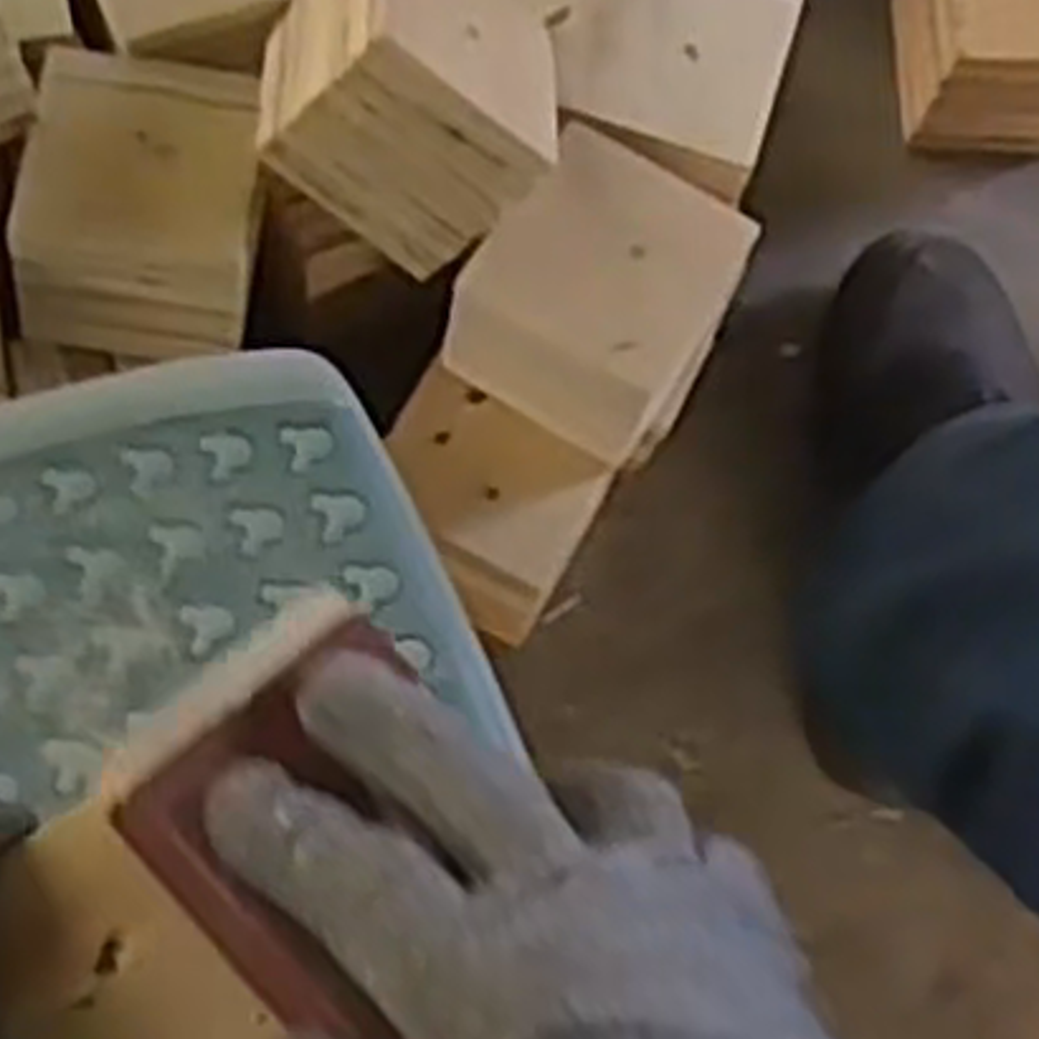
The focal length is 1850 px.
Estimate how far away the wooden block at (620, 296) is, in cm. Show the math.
Opposite edges: (668, 172), (526, 417)
Actual size ~ 12.2 cm
Size in pixels = sqrt((668 - 526)**2 + (417 - 172)**2) = 283 px
Distance from the camera = focal length * actual size / size in pixels = 1850 * 12.2 / 283 = 79.8 cm
